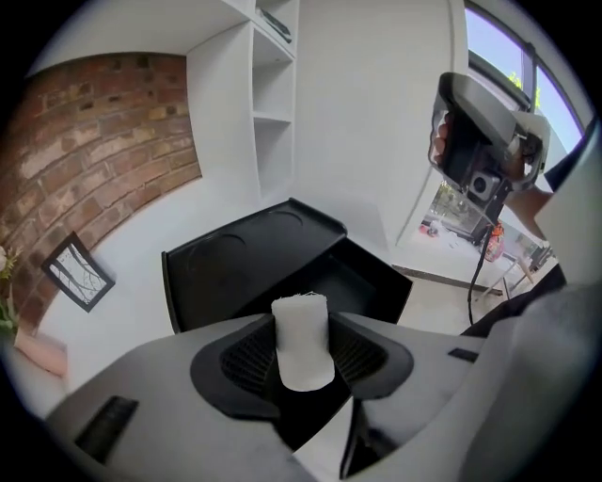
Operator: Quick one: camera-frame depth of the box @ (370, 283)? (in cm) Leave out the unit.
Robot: 21.8
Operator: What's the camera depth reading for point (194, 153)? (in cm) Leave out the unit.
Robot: 42.4
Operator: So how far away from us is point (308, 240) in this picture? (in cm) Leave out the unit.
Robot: 20.6
